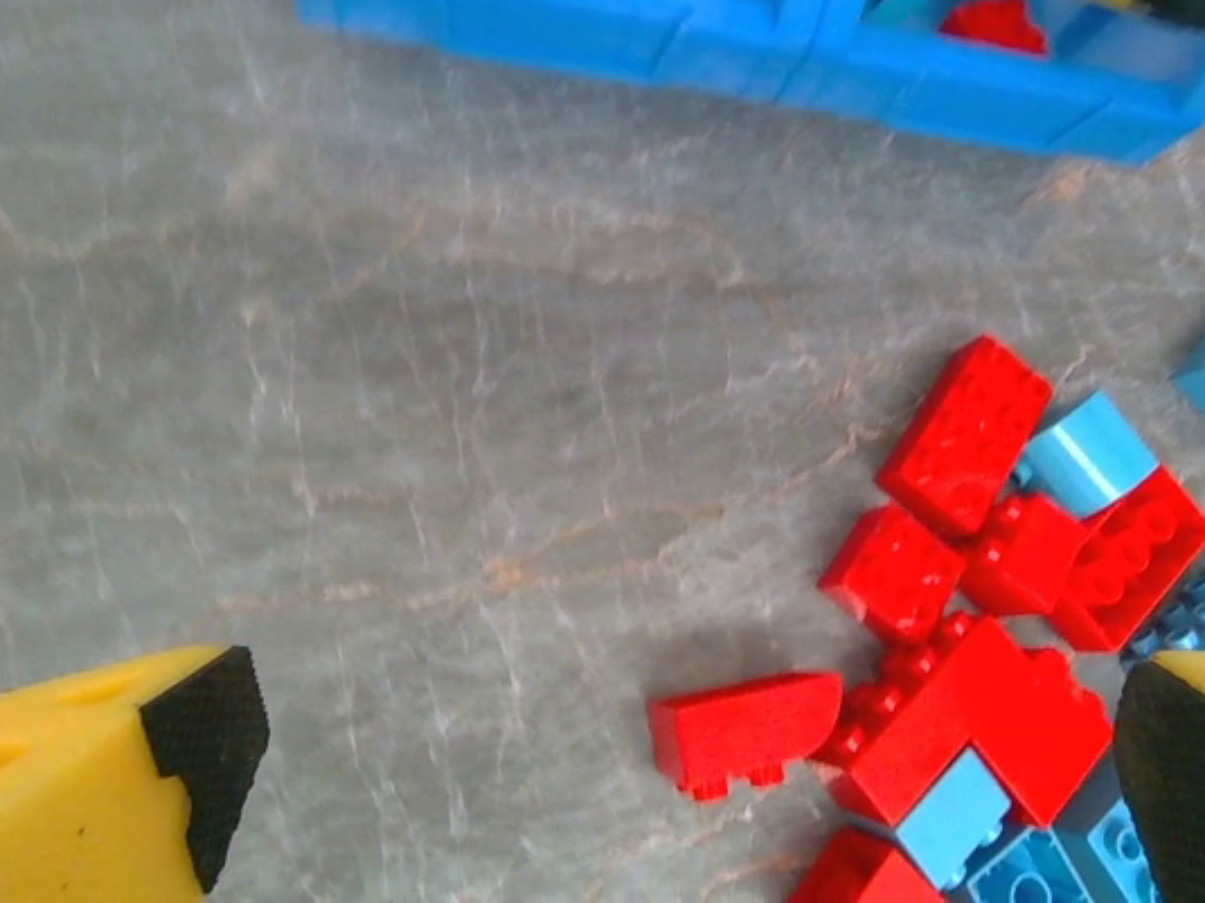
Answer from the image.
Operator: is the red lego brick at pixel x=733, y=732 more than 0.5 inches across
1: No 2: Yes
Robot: 2
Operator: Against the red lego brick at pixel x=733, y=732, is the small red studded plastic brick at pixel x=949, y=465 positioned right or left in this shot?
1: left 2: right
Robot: 2
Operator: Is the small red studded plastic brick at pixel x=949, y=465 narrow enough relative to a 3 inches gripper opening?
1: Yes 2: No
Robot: 1
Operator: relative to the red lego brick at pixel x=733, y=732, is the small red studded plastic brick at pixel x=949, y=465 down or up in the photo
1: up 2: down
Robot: 1
